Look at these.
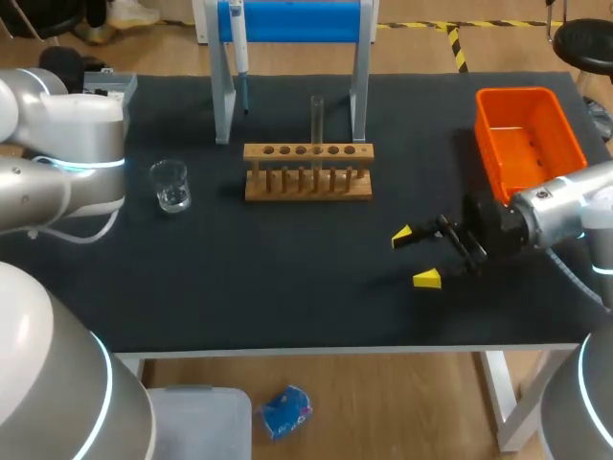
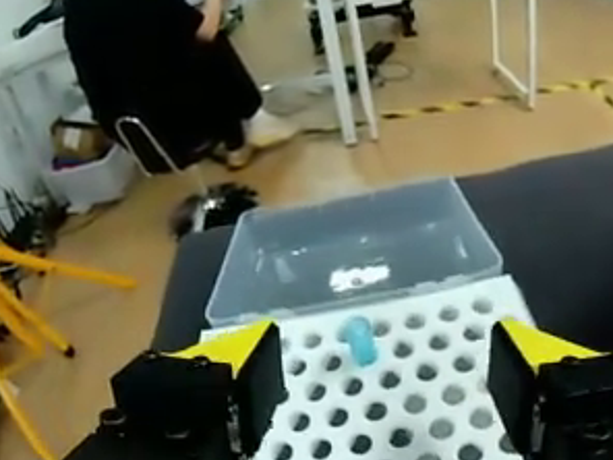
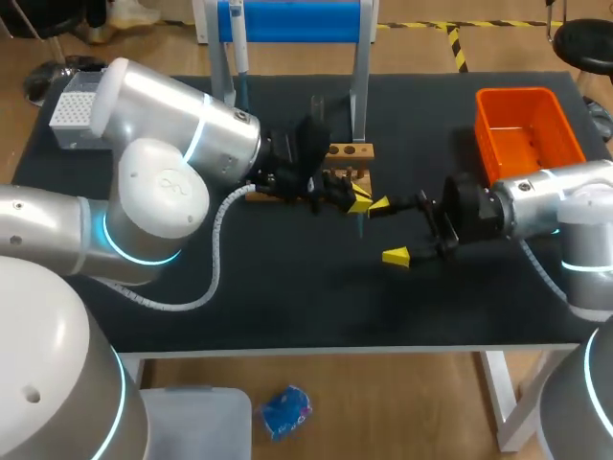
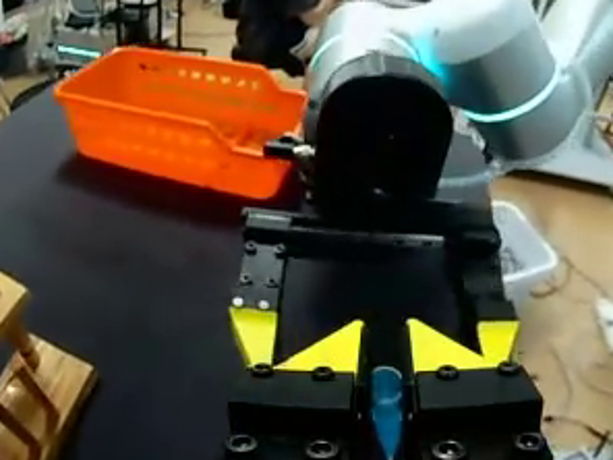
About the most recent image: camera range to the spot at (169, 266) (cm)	38
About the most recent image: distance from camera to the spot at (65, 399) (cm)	26
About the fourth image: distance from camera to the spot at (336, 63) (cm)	30
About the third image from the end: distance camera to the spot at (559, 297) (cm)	22
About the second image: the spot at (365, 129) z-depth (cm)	188
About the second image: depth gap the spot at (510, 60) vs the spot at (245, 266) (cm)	181
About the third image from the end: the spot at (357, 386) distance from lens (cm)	15
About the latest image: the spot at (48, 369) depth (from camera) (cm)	27
